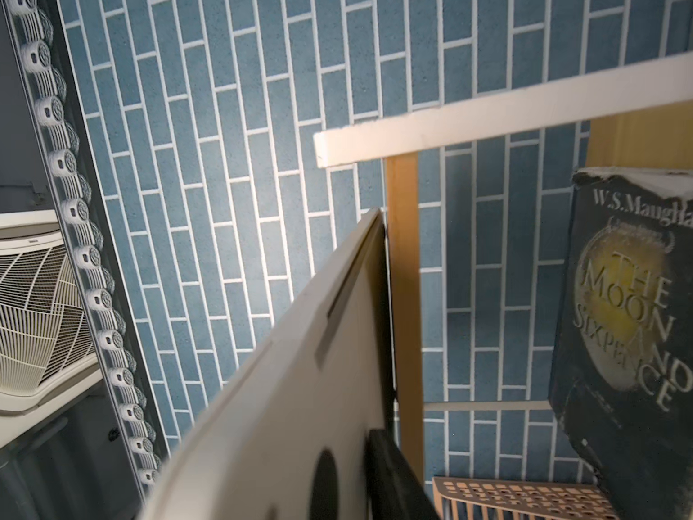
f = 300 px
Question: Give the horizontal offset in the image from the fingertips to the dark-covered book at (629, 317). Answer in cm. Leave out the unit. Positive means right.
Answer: 20.6

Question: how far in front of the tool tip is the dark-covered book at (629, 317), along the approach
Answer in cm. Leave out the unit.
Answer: 10.6

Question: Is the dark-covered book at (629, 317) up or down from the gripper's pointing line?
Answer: down

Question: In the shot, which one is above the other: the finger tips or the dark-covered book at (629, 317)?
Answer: the dark-covered book at (629, 317)

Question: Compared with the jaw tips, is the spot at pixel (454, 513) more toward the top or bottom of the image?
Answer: bottom

